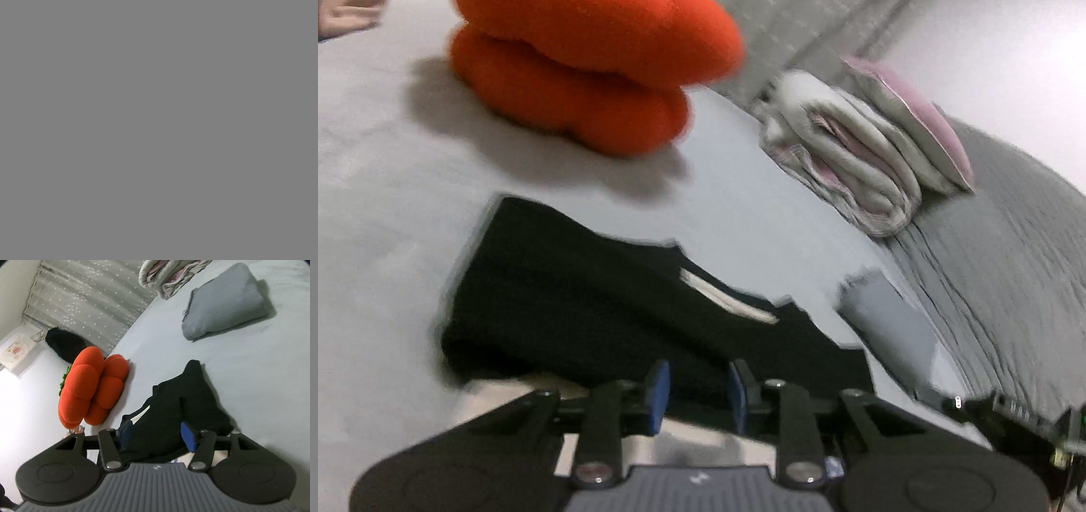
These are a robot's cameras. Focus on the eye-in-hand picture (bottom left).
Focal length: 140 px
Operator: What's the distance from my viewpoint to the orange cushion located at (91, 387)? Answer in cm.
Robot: 46.0 centimeters
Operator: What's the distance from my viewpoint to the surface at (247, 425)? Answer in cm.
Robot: 13.8 centimeters
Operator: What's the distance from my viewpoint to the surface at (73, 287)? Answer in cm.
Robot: 155.9 centimeters
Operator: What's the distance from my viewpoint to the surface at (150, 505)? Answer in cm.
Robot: 3.5 centimeters
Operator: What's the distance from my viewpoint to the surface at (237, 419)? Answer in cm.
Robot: 15.1 centimeters
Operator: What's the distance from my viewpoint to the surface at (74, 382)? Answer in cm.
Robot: 41.5 centimeters
